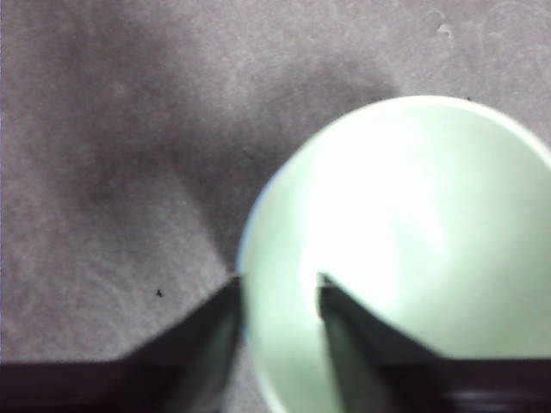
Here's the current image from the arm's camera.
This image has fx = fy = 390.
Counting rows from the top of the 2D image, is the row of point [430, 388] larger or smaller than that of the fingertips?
Larger.

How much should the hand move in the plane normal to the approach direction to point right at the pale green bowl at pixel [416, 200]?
Right 7.0 centimeters and up 0.4 centimeters.

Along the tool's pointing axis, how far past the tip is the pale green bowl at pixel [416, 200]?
7.7 centimeters.

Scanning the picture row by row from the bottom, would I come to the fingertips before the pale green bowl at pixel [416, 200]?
Yes.

